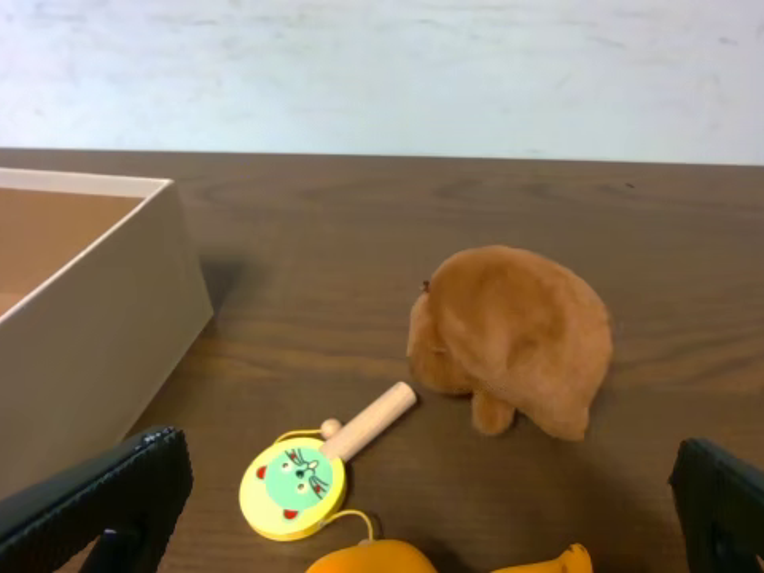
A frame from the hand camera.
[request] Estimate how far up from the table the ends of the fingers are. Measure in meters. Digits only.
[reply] 0.145
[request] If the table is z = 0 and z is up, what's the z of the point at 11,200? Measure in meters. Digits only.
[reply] 0.084
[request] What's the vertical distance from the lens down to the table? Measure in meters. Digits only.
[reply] 0.229
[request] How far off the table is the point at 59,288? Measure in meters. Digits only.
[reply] 0.093
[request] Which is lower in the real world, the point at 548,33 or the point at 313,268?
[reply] point at 313,268
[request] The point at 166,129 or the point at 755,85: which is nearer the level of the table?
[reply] point at 166,129
